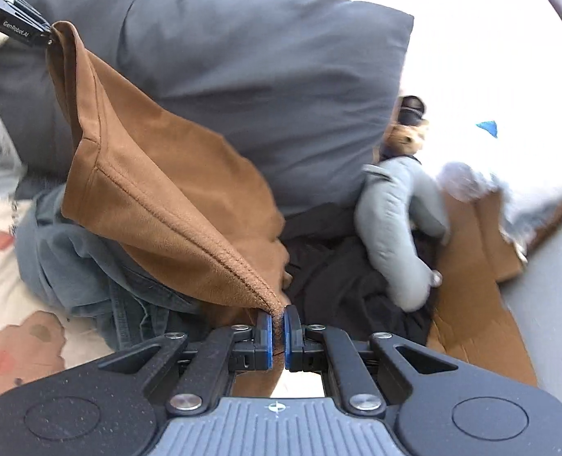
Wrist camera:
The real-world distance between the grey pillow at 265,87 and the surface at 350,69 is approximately 145 mm.
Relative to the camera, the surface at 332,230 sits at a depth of 543 mm.
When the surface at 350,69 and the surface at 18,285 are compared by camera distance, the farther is the surface at 350,69.
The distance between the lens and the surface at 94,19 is 366 mm.
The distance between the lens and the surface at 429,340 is 624 mm.
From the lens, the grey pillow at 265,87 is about 458 mm away.
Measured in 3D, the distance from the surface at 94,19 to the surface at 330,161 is 506 mm.
